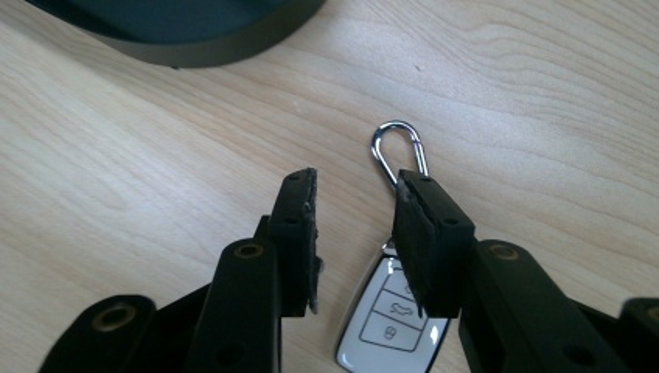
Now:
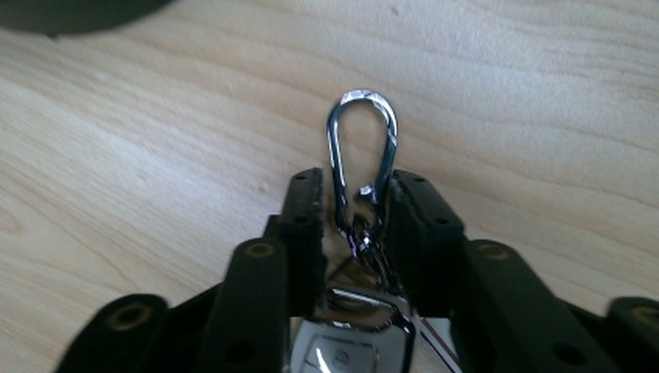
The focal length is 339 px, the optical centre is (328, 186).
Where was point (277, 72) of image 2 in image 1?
[335, 102]
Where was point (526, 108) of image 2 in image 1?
[502, 137]
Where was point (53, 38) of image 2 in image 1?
[175, 68]
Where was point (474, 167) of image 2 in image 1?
[468, 175]
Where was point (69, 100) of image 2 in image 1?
[179, 112]
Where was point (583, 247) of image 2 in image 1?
[542, 236]
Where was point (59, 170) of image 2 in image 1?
[163, 163]
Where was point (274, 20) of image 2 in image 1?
[336, 68]
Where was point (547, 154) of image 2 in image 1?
[517, 169]
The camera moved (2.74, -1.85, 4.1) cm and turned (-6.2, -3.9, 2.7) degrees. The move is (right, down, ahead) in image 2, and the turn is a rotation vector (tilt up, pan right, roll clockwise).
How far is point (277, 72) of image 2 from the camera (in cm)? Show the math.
Same point in image 1: (335, 102)
Lens distortion: small
With the camera's turn undone = (335, 102) rotated by (6.2, 3.9, -2.7) degrees = (354, 61)
Parallax in x = 354 - 277 = 77 px
Pixels from centre = 354 - 328 = 26 px
Depth = (focal length · move right - pixels from centre · move ahead) / parallax = (339 · 2.74 - 26 · 4.1) / 77 = (928.86 - 106.6) / 77 = 822.26 / 77 = 10.7 cm
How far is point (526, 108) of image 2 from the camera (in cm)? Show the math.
Same point in image 1: (502, 137)
Lens distortion: small
With the camera's turn undone = (502, 137) rotated by (6.2, 3.9, -2.7) degrees = (533, 87)
Parallax in y = 87 - 108 = -21 px
Pixels from centre = 87 - 186 = -99 px
Depth = (focal length · move down - pixels from centre · move ahead) / parallax = (339 · (-1.85) - (-99) · 4.1) / (-21) = (-627.15 - (-405.9)) / (-21) = -221.25 / (-21) = 10.5 cm
